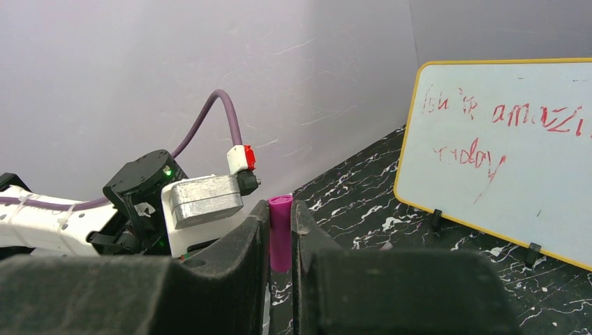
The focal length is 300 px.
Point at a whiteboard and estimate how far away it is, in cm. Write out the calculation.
Location: (496, 160)
Edges: (493, 61), (493, 234)
Size in the image = 234 − 61 = 173 px
Actual size ≈ 28.3 cm
Distance = focal length × actual size / size in the image = 300 × 28.3 / 173 = 49.1 cm
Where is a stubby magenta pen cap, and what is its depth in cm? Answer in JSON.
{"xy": [280, 202], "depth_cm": 14.4}
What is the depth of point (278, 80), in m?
0.708
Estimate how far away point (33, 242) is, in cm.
35.3
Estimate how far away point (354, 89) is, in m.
0.793
